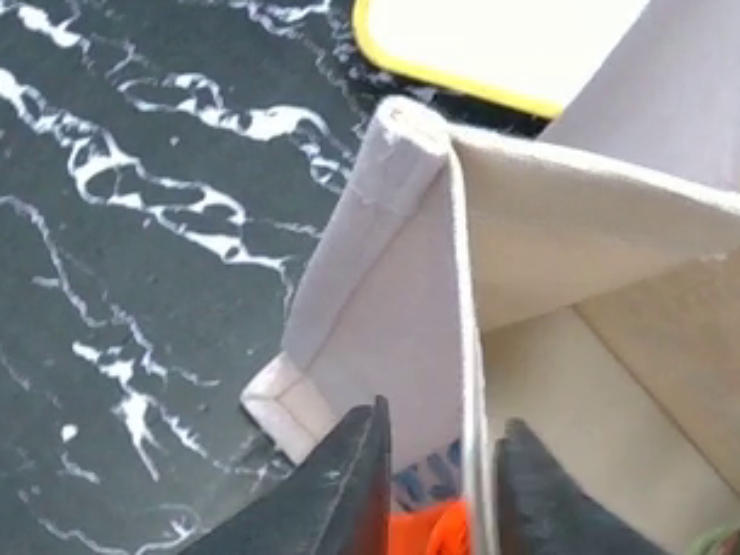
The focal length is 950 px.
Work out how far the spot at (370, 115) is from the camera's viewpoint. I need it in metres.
Roughly 0.435 metres.
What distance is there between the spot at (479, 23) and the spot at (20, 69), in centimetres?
They're about 19.9 centimetres apart.
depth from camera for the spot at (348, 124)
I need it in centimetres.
Estimated at 43.3 centimetres.
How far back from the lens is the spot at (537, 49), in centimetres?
Looks like 40.8 centimetres.
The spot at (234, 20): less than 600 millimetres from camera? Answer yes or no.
Yes
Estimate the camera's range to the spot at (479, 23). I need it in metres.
I'd say 0.407 metres.
